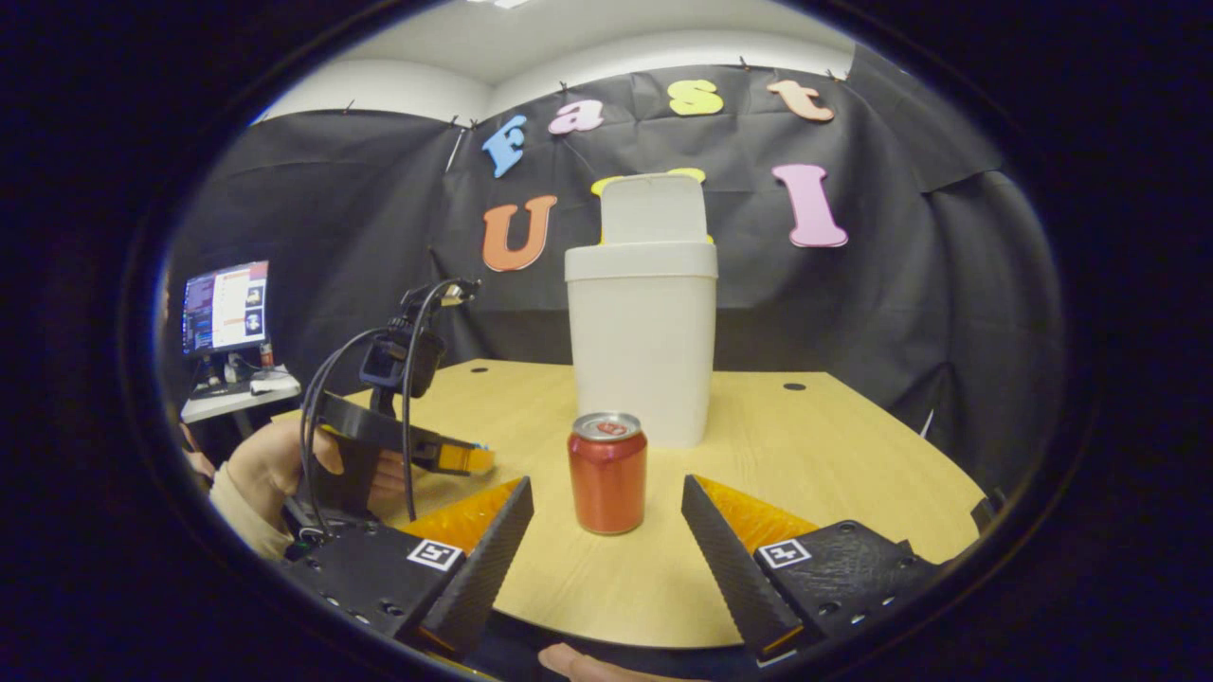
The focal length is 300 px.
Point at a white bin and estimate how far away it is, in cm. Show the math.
Location: (642, 280)
Edge pixels: (570, 311), (715, 311)
Apparent span = 715 - 570 = 145 px
True span ~ 18.1 cm
Distance from the camera = focal length * true span / apparent span = 300 * 18.1 / 145 = 37.4 cm
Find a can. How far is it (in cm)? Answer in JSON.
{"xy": [608, 443], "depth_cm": 20.8}
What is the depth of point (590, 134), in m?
0.808
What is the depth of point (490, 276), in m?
0.979
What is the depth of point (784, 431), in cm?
38.7
